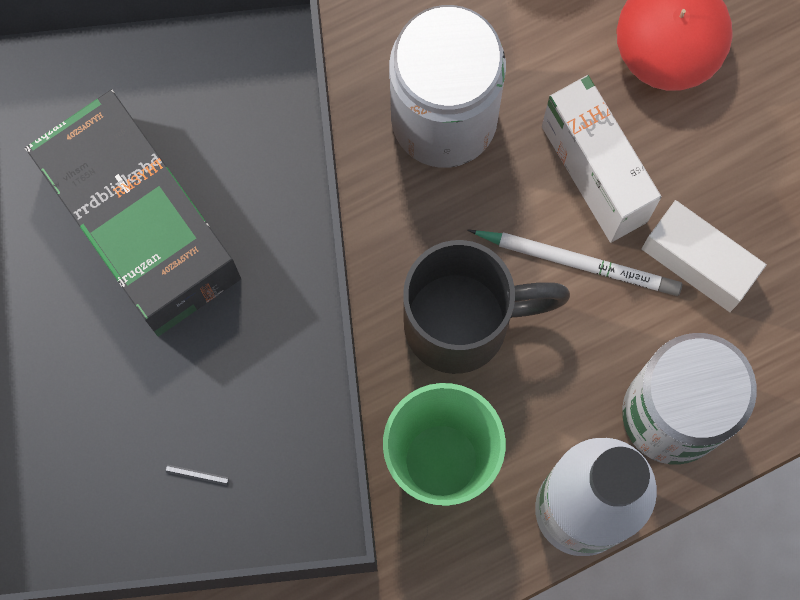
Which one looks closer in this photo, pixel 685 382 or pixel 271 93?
pixel 685 382

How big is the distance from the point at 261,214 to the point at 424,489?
0.21 meters

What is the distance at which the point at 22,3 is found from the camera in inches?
49.29

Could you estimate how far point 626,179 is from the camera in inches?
47.85

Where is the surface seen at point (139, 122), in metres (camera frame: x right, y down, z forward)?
(-0.171, -0.116, 1.297)

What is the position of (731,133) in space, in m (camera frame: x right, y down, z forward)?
(0.218, -0.109, 1.297)

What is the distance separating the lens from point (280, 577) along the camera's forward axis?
1190 mm

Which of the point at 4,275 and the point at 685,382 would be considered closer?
the point at 685,382

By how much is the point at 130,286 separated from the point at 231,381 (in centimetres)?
10.0

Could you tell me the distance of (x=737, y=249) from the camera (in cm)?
124.1

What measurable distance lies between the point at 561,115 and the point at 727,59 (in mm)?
150

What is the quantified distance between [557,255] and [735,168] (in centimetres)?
13.3

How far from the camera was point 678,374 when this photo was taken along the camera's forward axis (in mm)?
1145

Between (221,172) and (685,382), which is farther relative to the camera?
(221,172)

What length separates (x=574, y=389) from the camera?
126.7 centimetres

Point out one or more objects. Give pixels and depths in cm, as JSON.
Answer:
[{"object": "block", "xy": [703, 256], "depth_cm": 124.0}, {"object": "jar", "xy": [446, 85], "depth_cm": 116.2}]

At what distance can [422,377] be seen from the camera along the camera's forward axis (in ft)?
4.16

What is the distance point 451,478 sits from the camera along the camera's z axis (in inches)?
49.34
